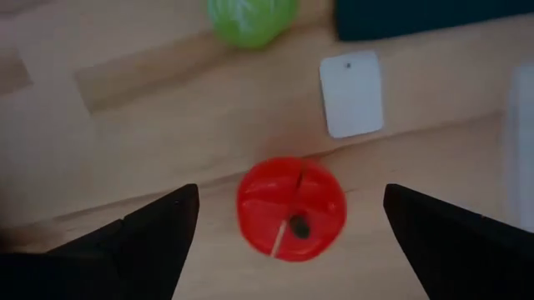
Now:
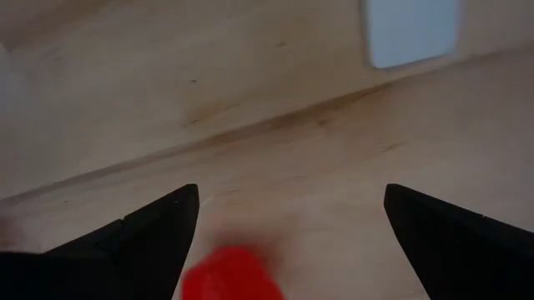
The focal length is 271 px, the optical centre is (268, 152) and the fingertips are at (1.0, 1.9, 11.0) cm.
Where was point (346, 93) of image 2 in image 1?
[313, 153]
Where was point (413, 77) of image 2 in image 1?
[358, 145]
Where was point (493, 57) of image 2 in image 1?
[412, 133]
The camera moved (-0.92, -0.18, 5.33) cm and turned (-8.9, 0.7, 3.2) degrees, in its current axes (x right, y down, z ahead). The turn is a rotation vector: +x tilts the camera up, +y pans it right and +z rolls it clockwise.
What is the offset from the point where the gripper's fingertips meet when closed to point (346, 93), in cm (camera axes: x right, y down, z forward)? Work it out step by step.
In image 1: (313, 153)
Lens distortion: small
Without the rotation = (313, 153) rotated by (8.9, -0.7, -3.2) degrees = (309, 108)
Parallax in x = 309 − 346 = -37 px
Pixels from centre = 309 − 268 = 41 px
Depth = (focal length × move right − pixels from centre × move ahead) / parallax = (271 × (-0.92) − 41 × 5.33) / (-37) = (-249.32 − 218.53) / (-37) = -467.85 / (-37) = 12.6 cm
Right of the camera = (x − centre x) × depth / focal length = (346 − 268) × 12.6 / 271 = 3.6 cm
Down from the camera = (y − centre y) × depth / focal length = (93 − 152) × 12.6 / 271 = -2.7 cm
Offset = (right, down, depth) − fingertips = (3.6, -2.7, 12.6) − (1.0, 1.9, 11.0) = (2.6, -4.6, 1.6) cm
Is that point where the fingertips would close? no
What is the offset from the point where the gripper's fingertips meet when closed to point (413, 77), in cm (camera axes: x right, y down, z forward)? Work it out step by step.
In image 1: (358, 145)
Lens distortion: small
Without the rotation = (358, 145) rotated by (8.9, -0.7, -3.2) degrees = (354, 97)
Parallax in x = 354 − 413 = -59 px
Pixels from centre = 354 − 268 = 86 px
Depth = (focal length × move right − pixels from centre × move ahead) / parallax = (271 × (-0.92) − 86 × 5.33) / (-59) = (-249.32 − 458.38) / (-59) = -707.7 / (-59) = 12.0 cm
Right of the camera = (x − centre x) × depth / focal length = (413 − 268) × 12.0 / 271 = 6.4 cm
Down from the camera = (y − centre y) × depth / focal length = (77 − 152) × 12.0 / 271 = -3.3 cm
Offset = (right, down, depth) − fingertips = (6.4, -3.3, 12.0) − (1.0, 1.9, 11.0) = (5.4, -5.2, 1.0) cm
Is that point where the fingertips would close? no
